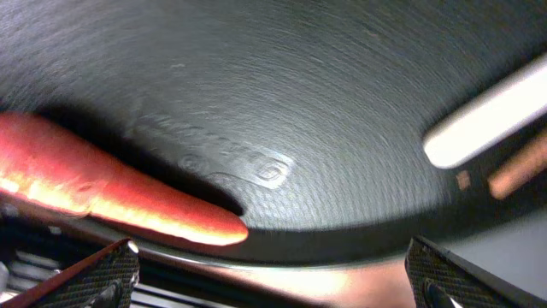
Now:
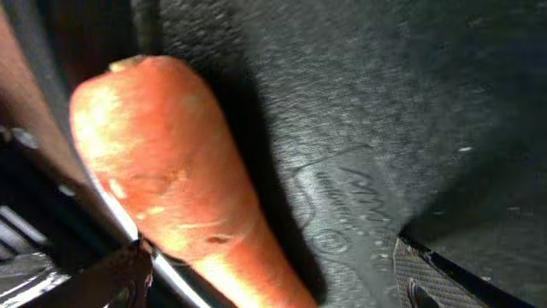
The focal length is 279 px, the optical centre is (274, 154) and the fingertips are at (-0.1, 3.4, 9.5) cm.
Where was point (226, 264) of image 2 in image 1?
[108, 201]
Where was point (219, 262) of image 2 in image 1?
[102, 201]
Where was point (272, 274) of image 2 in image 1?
[153, 197]
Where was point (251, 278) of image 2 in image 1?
[136, 205]
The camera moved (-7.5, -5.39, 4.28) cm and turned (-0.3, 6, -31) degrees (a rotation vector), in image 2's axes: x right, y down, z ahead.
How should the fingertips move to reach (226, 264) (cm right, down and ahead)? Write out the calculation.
Match in image 1: (108, 201)
Lens distortion: small
Without the rotation = (108, 201) rotated by (0.3, -6, 31) degrees = (67, 96)
Parallax in y = 96 - 264 = -168 px
Pixels from centre = 96 - 154 = -58 px
Depth = (focal length × move down - pixels from centre × move ahead) / parallax = (279 × (-5.39) - (-58) × 4.28) / (-168) = (-1503.81 - (-248.24)) / (-168) = -1255.57 / (-168) = 7.5 cm
Right of the camera = (x - centre x) × depth / focal length = (226 - 274) × 7.5 / 279 = -1.3 cm
Down from the camera = (y - centre y) × depth / focal length = (264 - 154) × 7.5 / 279 = 3.0 cm
From the fingertips = (right, down, depth) - fingertips = (-1.3, 3.0, 7.5) - (-0.1, 3.4, 9.5) = (-1.2, -0.4, -2.0) cm
Between the fingers? maybe
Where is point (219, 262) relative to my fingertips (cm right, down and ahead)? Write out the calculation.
Match in image 1: (102, 201)
Lens distortion: small
Without the rotation = (102, 201) rotated by (0.3, -6, 31) degrees = (61, 92)
Parallax in y = 92 - 262 = -170 px
Pixels from centre = 92 - 154 = -62 px
Depth = (focal length × move down - pixels from centre × move ahead) / parallax = (279 × (-5.39) - (-62) × 4.28) / (-170) = (-1503.81 - (-265.36)) / (-170) = -1238.45 / (-170) = 7.3 cm
Right of the camera = (x - centre x) × depth / focal length = (219 - 274) × 7.3 / 279 = -1.4 cm
Down from the camera = (y - centre y) × depth / focal length = (262 - 154) × 7.3 / 279 = 2.8 cm
From the fingertips = (right, down, depth) - fingertips = (-1.4, 2.8, 7.3) - (-0.1, 3.4, 9.5) = (-1.3, -0.6, -2.2) cm
Between the fingers? maybe
